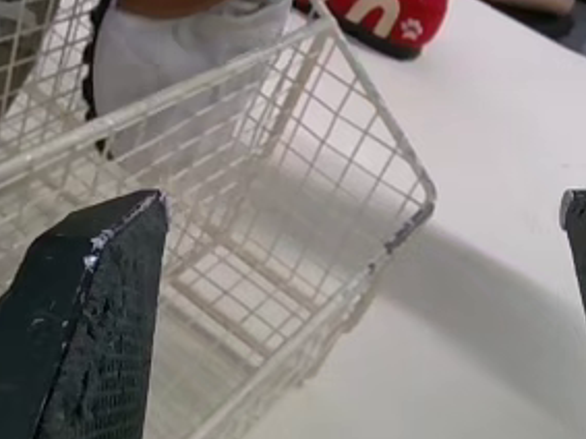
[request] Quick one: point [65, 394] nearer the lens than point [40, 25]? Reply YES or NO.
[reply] YES
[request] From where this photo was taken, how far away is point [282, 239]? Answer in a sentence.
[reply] From the lens, point [282, 239] is about 415 mm away.
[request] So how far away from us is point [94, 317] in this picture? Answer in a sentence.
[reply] Measured from the camera, point [94, 317] is 73 mm away.
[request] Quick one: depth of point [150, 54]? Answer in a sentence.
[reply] Point [150, 54] is at a depth of 284 mm.
